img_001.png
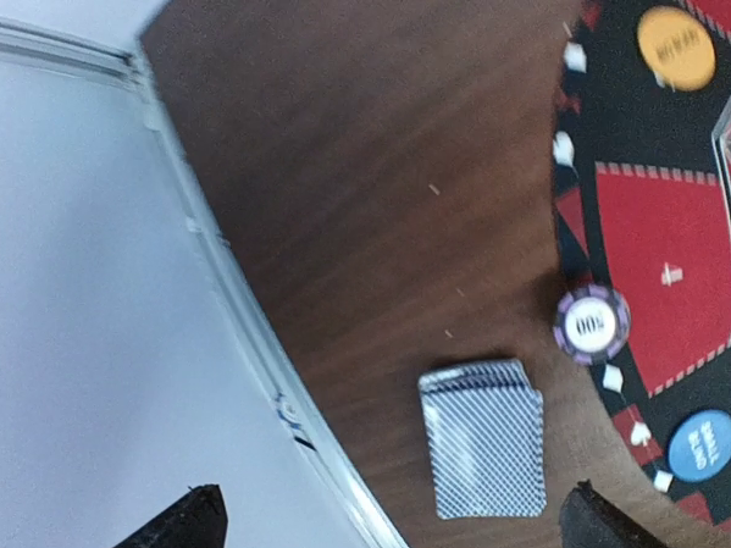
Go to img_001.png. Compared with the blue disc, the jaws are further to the left in the image.
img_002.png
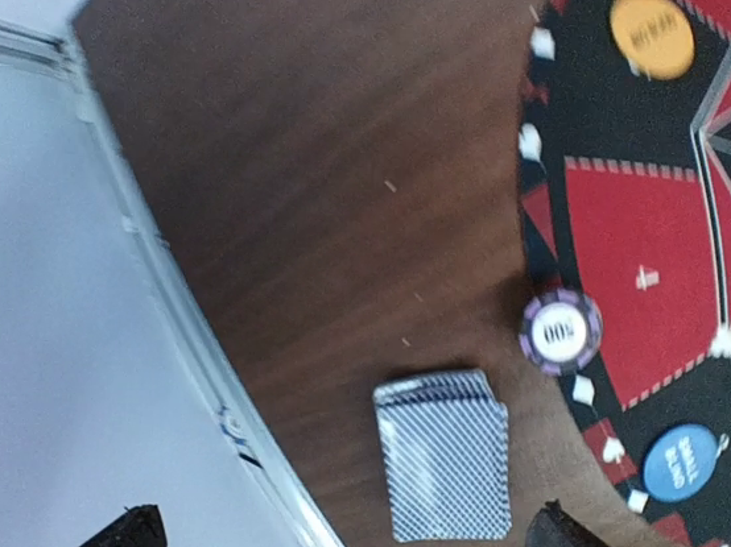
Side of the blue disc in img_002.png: right.
